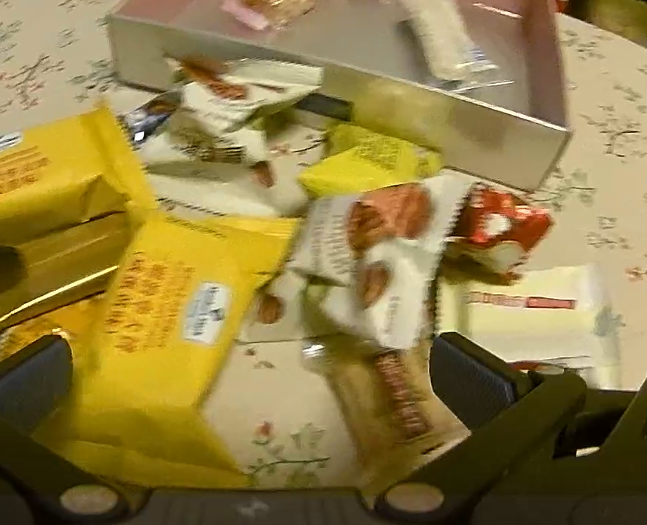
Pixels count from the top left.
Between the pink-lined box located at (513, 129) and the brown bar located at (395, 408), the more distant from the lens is the pink-lined box.
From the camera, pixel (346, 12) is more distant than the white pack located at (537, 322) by 13.8 cm.
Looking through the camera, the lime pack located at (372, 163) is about 22.2 cm away.
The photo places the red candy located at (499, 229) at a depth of 21.0 cm.
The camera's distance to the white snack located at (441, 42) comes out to 31.5 cm.
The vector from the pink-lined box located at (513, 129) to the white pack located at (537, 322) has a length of 9.4 cm.
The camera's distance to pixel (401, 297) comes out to 18.1 cm.
